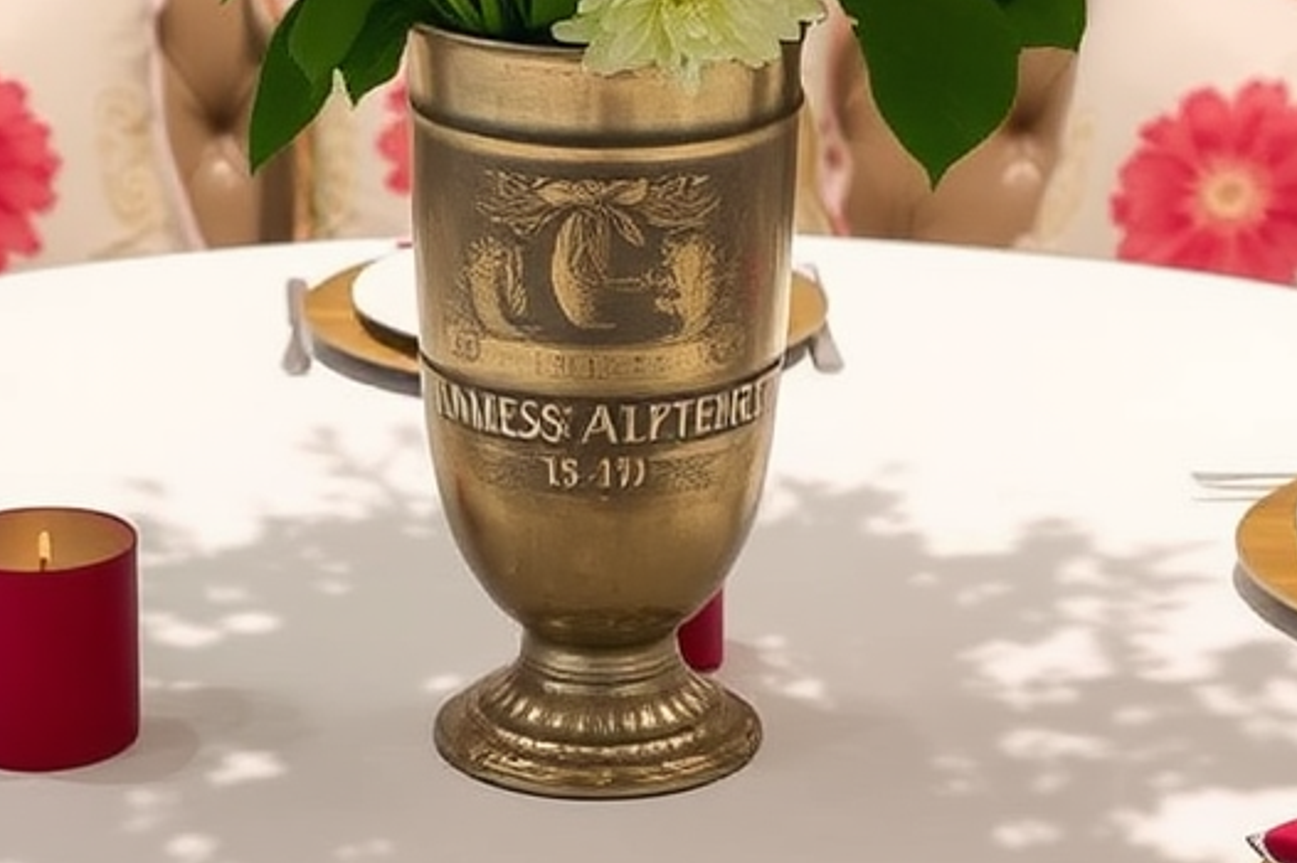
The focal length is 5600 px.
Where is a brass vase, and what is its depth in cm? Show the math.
Location: (600, 388)
Edge pixels: (570, 50), (600, 792)
Size in the image = sqrt((600 - 570)**2 + (792 - 50)**2) = 743 px
Actual size ~ 31.4 cm
Depth = focal length * actual size / size in the image = 5600 * 31.4 / 743 = 236.7 cm
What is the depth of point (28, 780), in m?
2.429
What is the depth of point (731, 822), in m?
2.379
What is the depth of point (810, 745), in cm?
247.3
